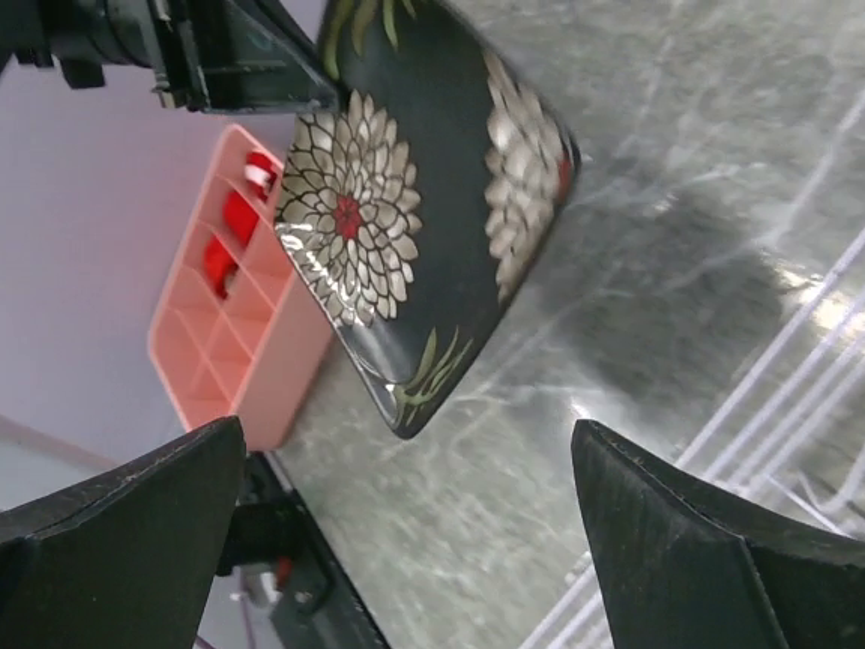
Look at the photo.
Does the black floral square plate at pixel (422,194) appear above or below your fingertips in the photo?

above

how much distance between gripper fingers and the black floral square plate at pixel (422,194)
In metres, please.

0.176 metres

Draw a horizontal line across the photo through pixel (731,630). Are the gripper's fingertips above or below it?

above

